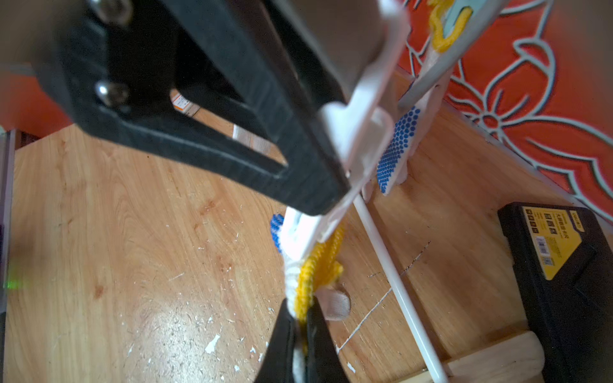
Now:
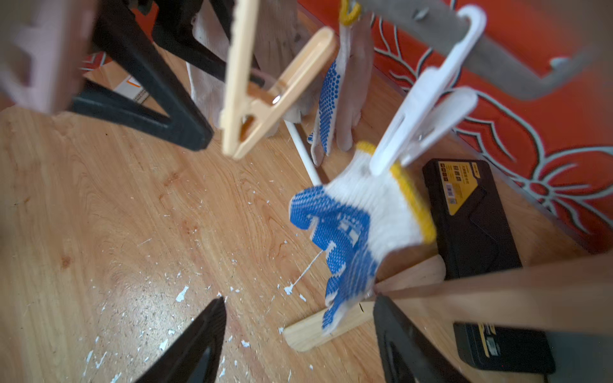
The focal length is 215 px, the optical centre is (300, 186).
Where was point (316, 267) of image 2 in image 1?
[367, 328]
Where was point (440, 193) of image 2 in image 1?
[527, 247]
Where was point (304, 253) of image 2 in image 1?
[352, 309]
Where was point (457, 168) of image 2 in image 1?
[550, 217]
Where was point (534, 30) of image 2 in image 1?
out of view
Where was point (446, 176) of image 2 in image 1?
[535, 226]
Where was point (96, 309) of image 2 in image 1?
[122, 350]
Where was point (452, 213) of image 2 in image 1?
[549, 277]
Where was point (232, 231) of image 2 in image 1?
[270, 273]
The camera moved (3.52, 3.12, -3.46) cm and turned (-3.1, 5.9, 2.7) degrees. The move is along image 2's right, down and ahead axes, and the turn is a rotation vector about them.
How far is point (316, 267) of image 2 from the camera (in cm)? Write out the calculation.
Same point in image 1: (367, 328)
Lens distortion: small, but non-square pixels can throw off triangulation
Depth by eye ≈ 29.4 cm
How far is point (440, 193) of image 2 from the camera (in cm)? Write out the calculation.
Same point in image 1: (527, 247)
Lens distortion: small
With the camera's turn undone = (527, 247) rotated by (3.1, -5.9, -2.7) degrees = (484, 220)
Shift in x = 484 − 440 = 44 px
Pixels from centre = 484 − 300 = 184 px
Depth = (focal length × move right − pixels from centre × move ahead) / shift = (215 × 3.52 − 184 × (-3.46)) / 44 = (756.8 − (-636.64)) / 44 = 1393.44 / 44 = 31.7 cm
